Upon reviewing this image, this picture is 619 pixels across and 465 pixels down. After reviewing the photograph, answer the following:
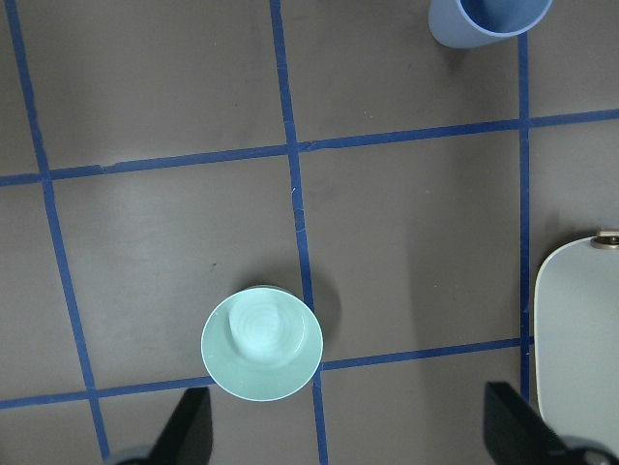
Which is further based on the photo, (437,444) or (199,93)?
(437,444)

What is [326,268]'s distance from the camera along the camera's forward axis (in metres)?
0.470

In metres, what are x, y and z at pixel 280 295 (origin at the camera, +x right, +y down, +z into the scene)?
(-0.037, 0.069, 0.468)

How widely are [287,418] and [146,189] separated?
11.52 inches

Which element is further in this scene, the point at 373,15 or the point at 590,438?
the point at 590,438

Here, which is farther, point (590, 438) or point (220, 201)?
point (590, 438)

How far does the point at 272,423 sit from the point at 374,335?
15.3 centimetres

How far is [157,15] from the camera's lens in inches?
16.30

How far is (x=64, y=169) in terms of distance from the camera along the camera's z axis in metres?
0.437

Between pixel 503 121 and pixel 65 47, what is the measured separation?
0.428 meters

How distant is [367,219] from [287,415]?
237mm

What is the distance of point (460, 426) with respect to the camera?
0.515m

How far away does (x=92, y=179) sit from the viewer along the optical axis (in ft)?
1.443

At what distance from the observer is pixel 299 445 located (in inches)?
20.03

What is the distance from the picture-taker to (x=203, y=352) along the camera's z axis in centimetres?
43.9

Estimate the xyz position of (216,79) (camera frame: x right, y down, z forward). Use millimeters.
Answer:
(-95, -143, 428)

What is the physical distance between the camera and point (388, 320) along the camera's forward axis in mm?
485
